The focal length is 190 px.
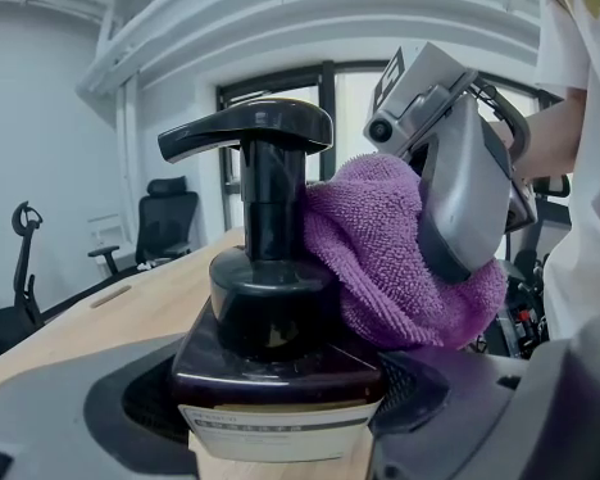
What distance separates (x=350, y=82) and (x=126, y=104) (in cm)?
179.6

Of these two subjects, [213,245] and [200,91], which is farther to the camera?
[200,91]

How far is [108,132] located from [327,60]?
6.702 feet

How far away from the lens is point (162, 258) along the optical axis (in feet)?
3.851

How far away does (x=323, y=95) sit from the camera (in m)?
1.134

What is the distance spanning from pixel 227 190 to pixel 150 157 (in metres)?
0.821

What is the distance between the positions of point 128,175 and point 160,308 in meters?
1.649

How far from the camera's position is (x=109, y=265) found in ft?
2.894

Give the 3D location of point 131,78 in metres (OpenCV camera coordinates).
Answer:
(-1.359, -1.378, 0.962)

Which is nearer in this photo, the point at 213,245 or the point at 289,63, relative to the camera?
the point at 213,245

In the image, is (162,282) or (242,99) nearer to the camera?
(162,282)

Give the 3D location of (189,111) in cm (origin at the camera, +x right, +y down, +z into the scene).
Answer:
(-81.0, -98.9, 115.3)

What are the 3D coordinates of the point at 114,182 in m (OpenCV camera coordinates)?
(-1.782, -0.564, 1.341)

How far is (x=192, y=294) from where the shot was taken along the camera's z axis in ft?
1.271

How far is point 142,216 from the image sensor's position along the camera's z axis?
1.190 metres

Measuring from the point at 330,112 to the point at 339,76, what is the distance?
1.001 feet

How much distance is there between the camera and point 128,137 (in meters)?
1.125

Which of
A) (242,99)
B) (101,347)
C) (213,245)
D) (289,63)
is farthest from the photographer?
(242,99)

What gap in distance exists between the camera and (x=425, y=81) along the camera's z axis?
0.306 feet

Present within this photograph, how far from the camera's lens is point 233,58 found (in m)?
0.967

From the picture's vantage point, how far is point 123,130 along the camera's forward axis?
111.4 cm

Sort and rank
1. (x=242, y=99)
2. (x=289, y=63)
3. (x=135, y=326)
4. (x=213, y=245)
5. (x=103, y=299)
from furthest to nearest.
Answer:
(x=242, y=99) > (x=289, y=63) > (x=213, y=245) > (x=103, y=299) > (x=135, y=326)

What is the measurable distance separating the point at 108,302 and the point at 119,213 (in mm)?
1792
